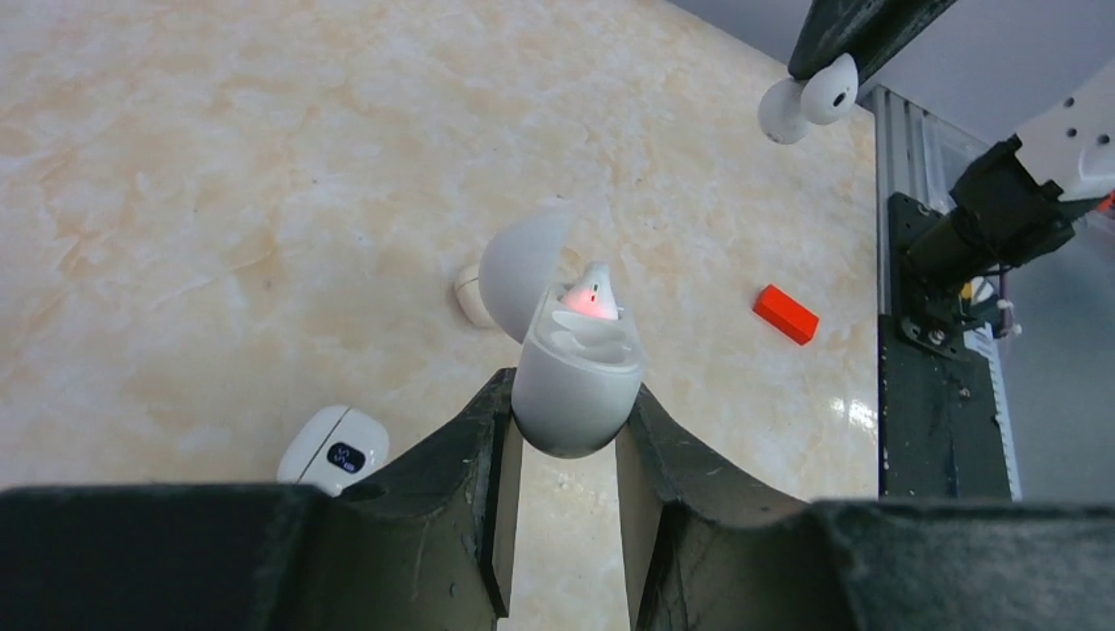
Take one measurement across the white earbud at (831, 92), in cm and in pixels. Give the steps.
Real span ≈ 1.3 cm
Edges: (817, 72), (847, 114)
Apparent span = √((847 - 817)² + (114 - 72)²) = 52 px
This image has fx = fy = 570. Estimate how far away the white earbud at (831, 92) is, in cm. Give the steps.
Distance from the camera = focal length · real span / apparent span = 570 · 1.3 / 52 = 14.2 cm
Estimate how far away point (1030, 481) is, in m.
0.462
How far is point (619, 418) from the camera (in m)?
0.108
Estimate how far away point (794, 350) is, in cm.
45.6
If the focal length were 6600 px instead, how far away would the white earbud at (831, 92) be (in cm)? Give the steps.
Distance from the camera = focal length · real span / apparent span = 6600 · 1.3 / 52 = 165.0 cm
